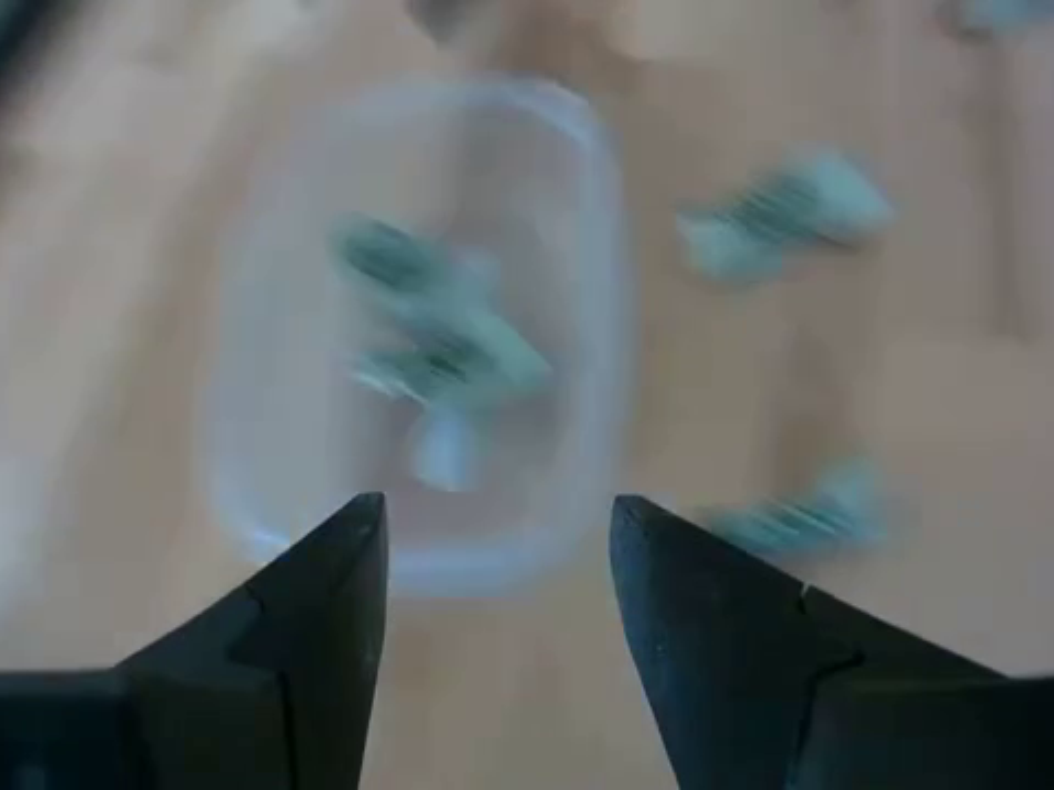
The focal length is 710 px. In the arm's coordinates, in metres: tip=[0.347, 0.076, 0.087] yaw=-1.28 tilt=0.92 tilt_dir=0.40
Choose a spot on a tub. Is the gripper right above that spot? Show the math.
Tub: at (310, 439)
Where the gripper would land: (528, 648)
Gap right in the picture: about -0.059 m
Gap up in the picture: about 0.061 m
Picture right, in the arm's axes = (cos(yaw), sin(yaw)) = (cos(-1.28), sin(-1.28)) = (0.287, -0.958)
Picture up, in the arm's axes = (-sin(yaw), cos(yaw)) = (0.958, 0.287)
Move = gap right * picture right + gap up * picture up = -0.059 * (0.287, -0.958) + 0.061 * (0.958, 0.287) = (0.042, 0.074) m
Target = tip + move = (0.347, 0.076) + (0.042, 0.074) = (0.389, 0.150) m
Length of the move = sqrt(0.042^2 + 0.074^2) = 0.085 m
Lined up (within 0.02 m)? 0.085 >= 0.02, so no
